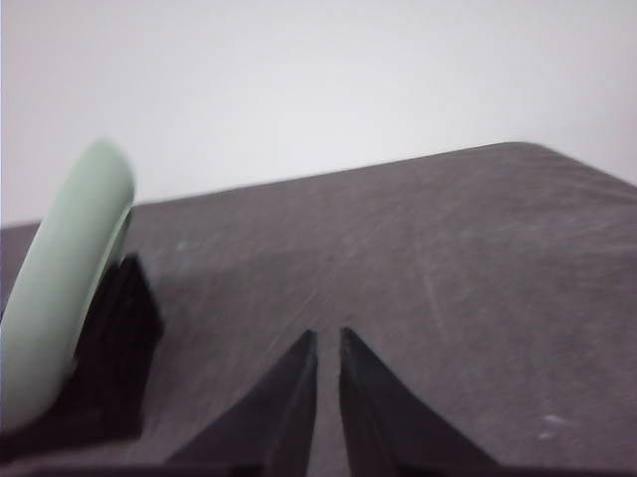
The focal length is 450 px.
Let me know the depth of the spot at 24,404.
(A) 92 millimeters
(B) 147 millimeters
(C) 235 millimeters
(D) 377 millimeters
C
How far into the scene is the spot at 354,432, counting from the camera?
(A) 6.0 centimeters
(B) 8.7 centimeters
B
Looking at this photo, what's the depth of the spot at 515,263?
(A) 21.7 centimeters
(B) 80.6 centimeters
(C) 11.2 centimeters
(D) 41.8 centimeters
D
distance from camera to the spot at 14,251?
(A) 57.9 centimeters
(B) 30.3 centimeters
A
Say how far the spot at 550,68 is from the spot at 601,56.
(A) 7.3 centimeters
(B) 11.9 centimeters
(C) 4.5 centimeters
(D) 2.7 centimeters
A
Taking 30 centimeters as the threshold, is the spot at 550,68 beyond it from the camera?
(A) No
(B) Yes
B
